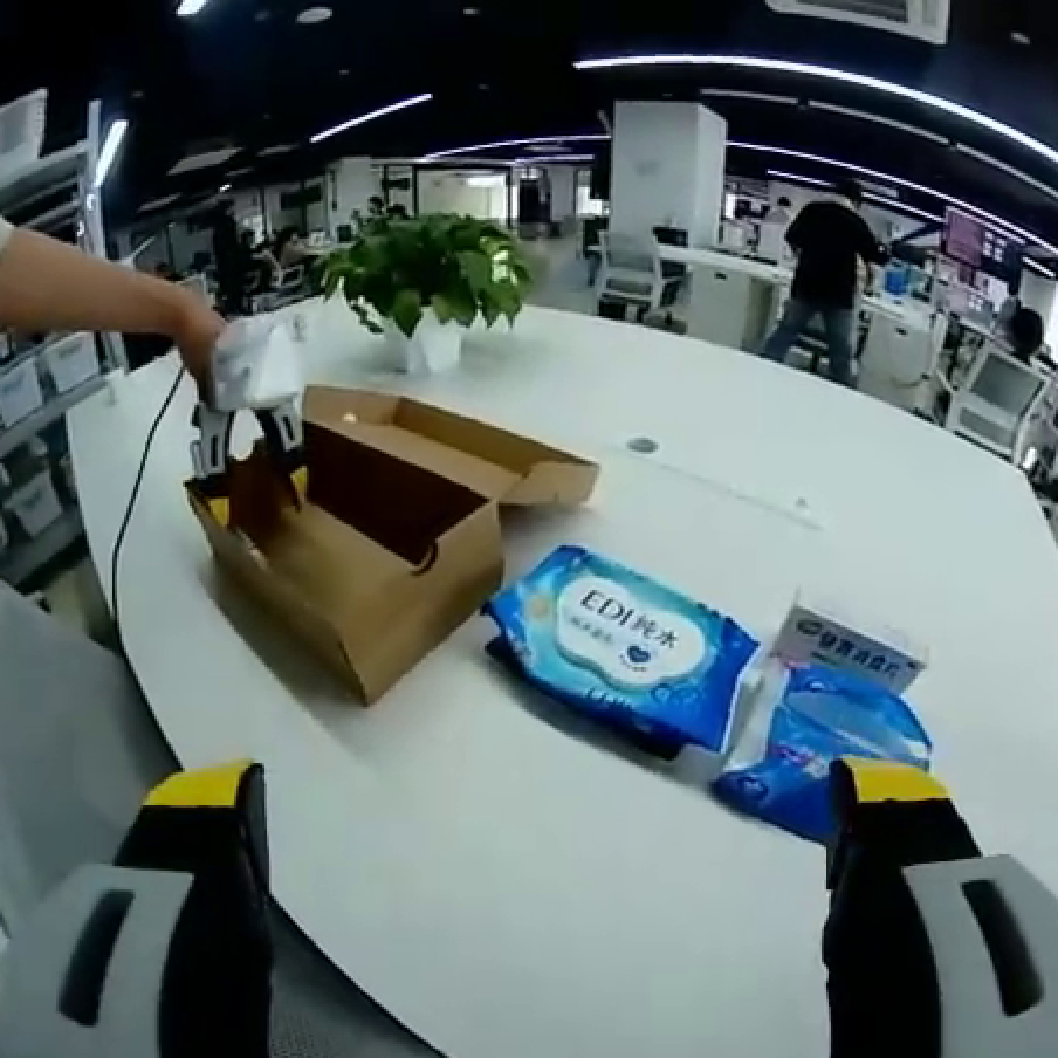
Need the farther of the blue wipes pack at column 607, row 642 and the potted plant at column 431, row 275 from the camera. The potted plant.
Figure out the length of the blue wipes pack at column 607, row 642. ~17.4 centimeters.
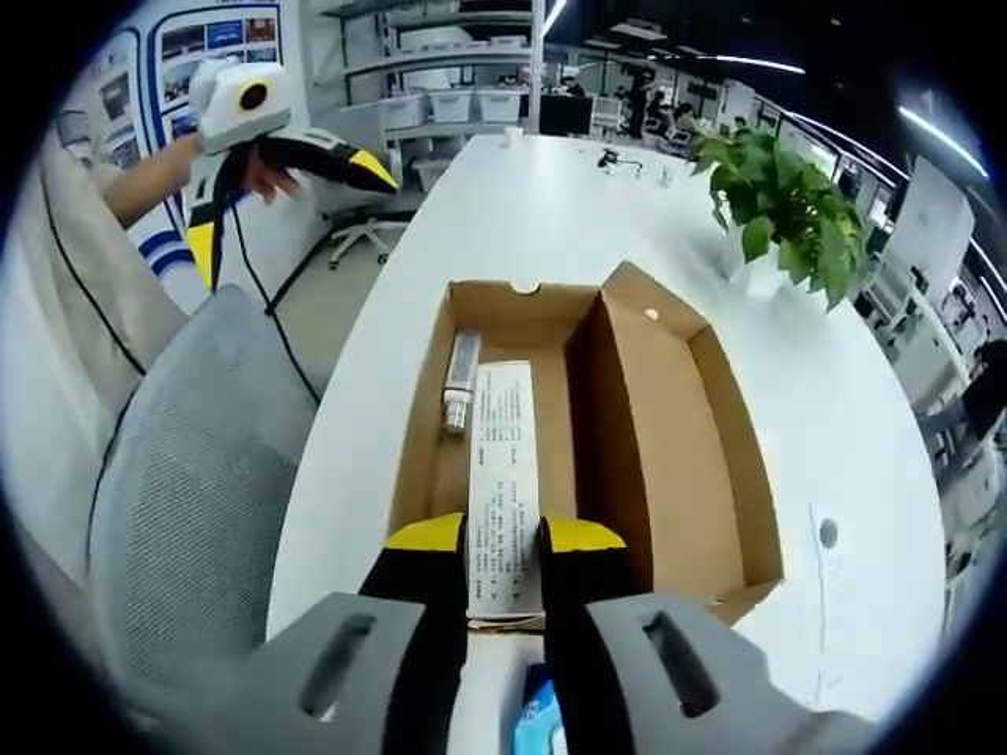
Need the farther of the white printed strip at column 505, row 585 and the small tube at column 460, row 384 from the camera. The small tube.
